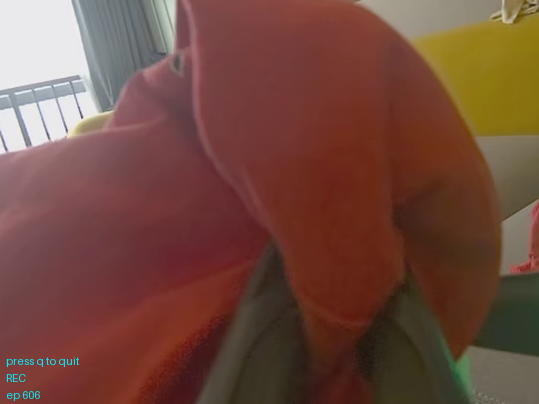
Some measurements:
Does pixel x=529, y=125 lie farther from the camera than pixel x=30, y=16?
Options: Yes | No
No
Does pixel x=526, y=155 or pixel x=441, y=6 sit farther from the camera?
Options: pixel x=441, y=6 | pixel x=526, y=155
pixel x=441, y=6
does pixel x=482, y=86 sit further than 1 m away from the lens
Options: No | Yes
Yes
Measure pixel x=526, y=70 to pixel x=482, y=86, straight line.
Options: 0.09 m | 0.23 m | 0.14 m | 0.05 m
0.14 m
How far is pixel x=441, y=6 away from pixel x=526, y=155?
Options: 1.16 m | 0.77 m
0.77 m
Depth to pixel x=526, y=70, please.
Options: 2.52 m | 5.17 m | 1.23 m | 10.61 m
1.23 m
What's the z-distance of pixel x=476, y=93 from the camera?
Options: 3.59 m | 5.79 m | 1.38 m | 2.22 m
1.38 m
